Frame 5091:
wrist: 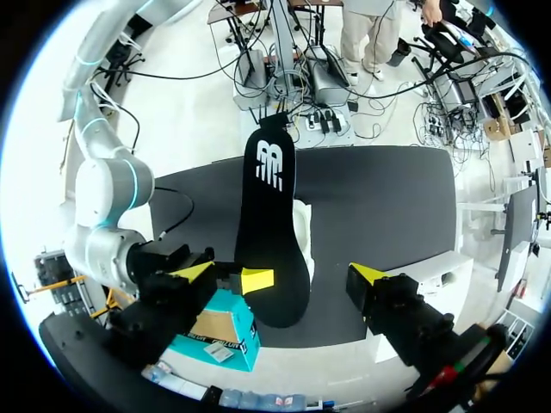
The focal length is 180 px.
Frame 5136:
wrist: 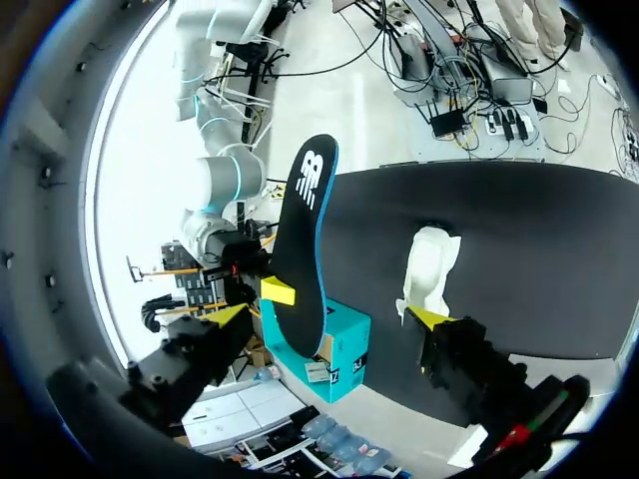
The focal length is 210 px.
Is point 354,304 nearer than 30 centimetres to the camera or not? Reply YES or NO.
NO
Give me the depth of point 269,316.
78.1 centimetres
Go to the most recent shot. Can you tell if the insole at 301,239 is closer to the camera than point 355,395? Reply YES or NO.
YES
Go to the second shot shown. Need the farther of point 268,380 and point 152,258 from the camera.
point 268,380
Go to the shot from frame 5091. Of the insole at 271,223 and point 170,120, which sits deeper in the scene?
point 170,120
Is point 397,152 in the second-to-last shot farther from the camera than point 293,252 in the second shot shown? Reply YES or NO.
YES
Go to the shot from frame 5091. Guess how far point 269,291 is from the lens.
19.9 centimetres
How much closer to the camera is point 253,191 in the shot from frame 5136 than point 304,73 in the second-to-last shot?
58.4 centimetres
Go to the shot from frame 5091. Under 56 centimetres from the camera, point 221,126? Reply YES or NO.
NO
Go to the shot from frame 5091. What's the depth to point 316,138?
115.1 centimetres
